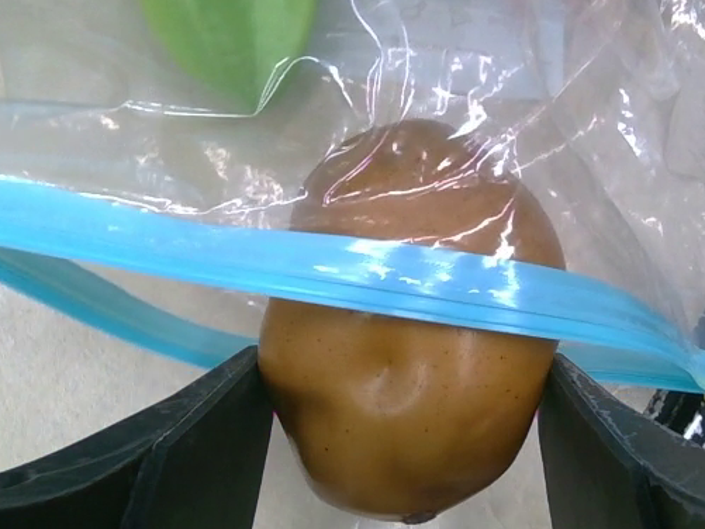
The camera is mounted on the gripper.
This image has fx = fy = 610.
Seen from the camera, of the spot at (601, 37) and the spot at (337, 252) the further one is the spot at (601, 37).
Going straight from the spot at (337, 252) to the spot at (92, 441) covers 1.9 in.
In the comparison between the spot at (134, 332) and the spot at (429, 332), the closer to the camera is the spot at (429, 332).
The distance from the camera to the spot at (92, 441) is 3.7 in.
The distance from the camera to the spot at (230, 436) is 4.5 in.
